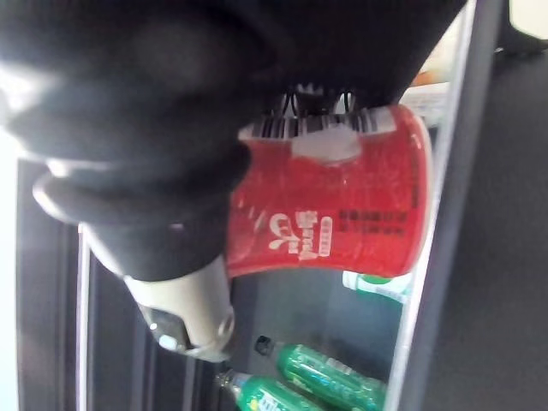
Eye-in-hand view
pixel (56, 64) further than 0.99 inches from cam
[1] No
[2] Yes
2
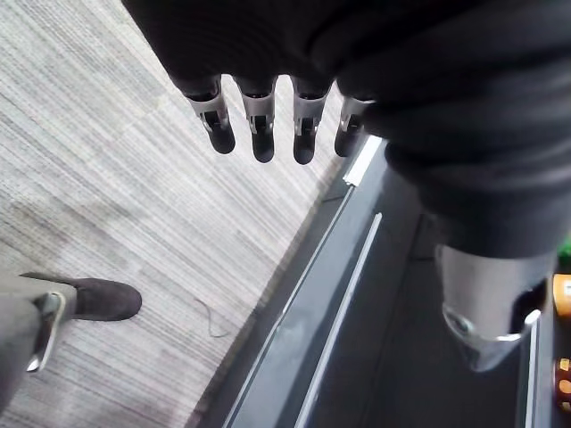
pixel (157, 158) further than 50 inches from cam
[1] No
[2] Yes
1
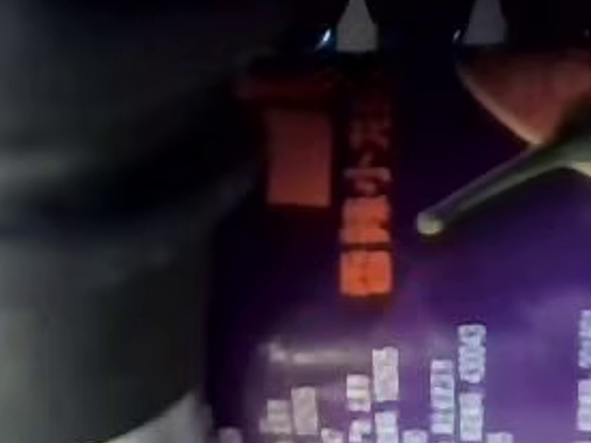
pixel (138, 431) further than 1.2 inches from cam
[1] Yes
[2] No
1
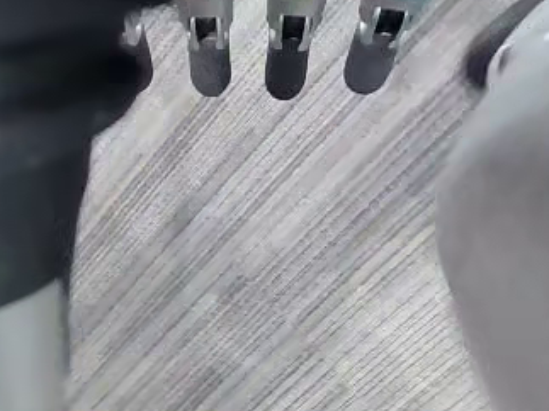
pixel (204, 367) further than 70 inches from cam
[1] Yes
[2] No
2
